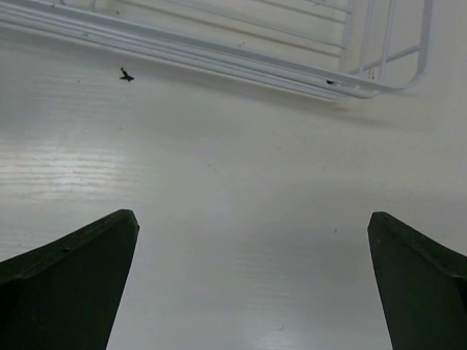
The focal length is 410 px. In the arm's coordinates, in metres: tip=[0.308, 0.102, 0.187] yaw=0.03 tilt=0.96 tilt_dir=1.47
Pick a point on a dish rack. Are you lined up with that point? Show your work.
Dish rack: pixel (314, 8)
Going straight down, the gripper lands at: (223, 209)
Gap right in the picture ≈ 0.076 m
Gap up in the picture ≈ 0.170 m
Picture right, in the arm's axes = (cos(yaw), sin(yaw)) = (cos(0.03), sin(0.03)) = (1.000, 0.030)
Picture up, in the arm's axes = (-sin(yaw), cos(yaw)) = (-0.030, 1.000)
Move = gap right × picture right + gap up × picture up = 0.076 × (1.000, 0.030) + 0.170 × (-0.030, 1.000) = (0.071, 0.172) m
New position = tip + move = (0.308, 0.102) + (0.071, 0.172) = (0.379, 0.274) m
Distance to move = √(0.071² + 0.172²) = 0.186 m
Lined up (within 0.02 m)? 0.186 ≥ 0.02, so no
